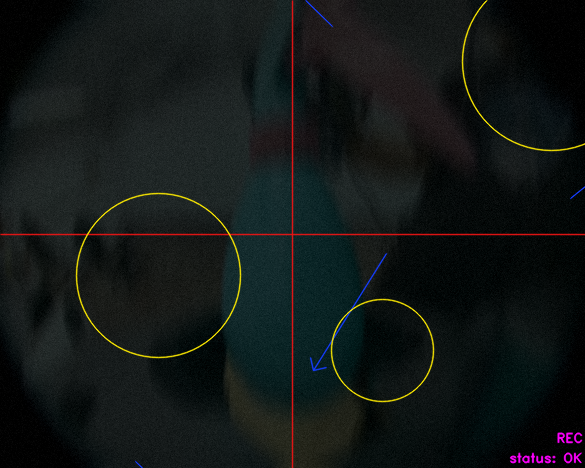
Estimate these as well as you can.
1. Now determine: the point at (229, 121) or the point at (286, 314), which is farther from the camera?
For the point at (229, 121) versus the point at (286, 314), the deeper object is the point at (229, 121).
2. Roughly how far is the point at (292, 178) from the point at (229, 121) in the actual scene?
A string stretched from the point at (292, 178) to the point at (229, 121) would measure 112.0 inches.
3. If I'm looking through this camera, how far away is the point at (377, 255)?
The depth of the point at (377, 255) is 77.6 inches.
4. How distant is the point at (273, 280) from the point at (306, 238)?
As the crow flies, the point at (306, 238) to the point at (273, 280) is 1.8 inches.
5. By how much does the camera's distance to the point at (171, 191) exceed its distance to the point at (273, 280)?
Depth-wise, the point at (171, 191) exceeds the point at (273, 280) by 96.2 inches.
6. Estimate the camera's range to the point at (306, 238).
Relative to the camera, the point at (306, 238) sits at a depth of 4.6 inches.
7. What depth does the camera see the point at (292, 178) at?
The depth of the point at (292, 178) is 4.6 inches.
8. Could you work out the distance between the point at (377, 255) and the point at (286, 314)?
The vector from the point at (377, 255) to the point at (286, 314) has a length of 90.3 inches.
